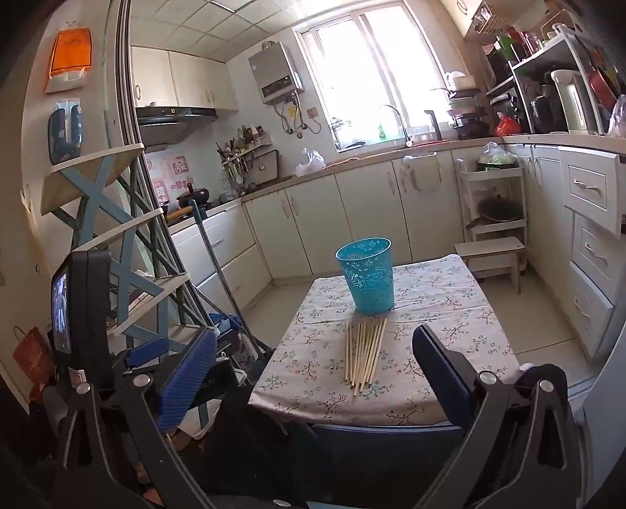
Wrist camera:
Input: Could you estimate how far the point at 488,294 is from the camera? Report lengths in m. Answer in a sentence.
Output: The distance between the lens and the point at 488,294 is 1.04 m.
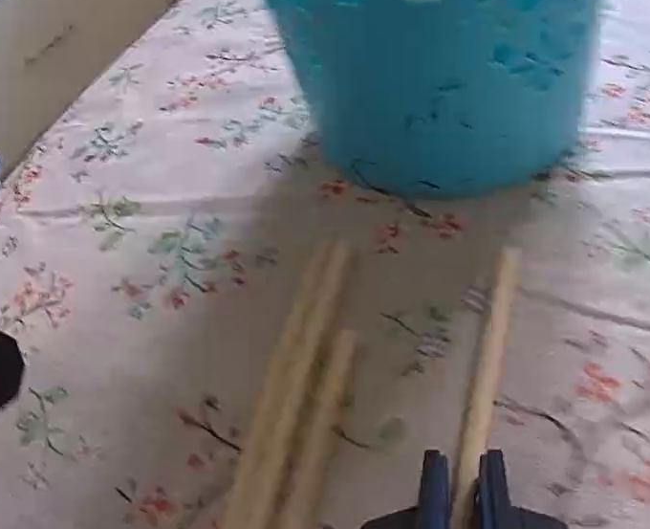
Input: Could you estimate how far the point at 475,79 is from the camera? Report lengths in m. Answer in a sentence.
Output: The distance between the lens and the point at 475,79 is 0.15 m.
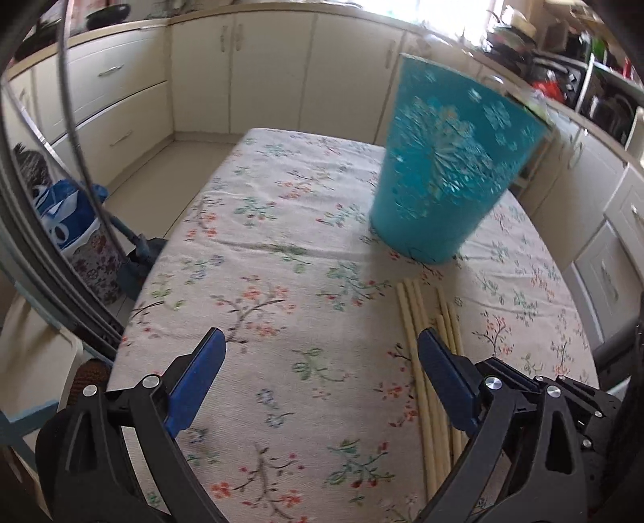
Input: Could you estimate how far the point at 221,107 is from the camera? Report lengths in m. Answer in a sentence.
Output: The distance between the lens and the point at 221,107 is 1.02 m.
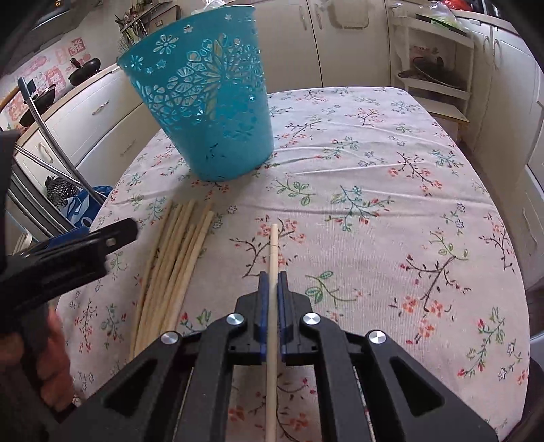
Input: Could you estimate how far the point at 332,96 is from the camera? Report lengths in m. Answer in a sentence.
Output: The distance between the lens and the point at 332,96 is 0.28 m.
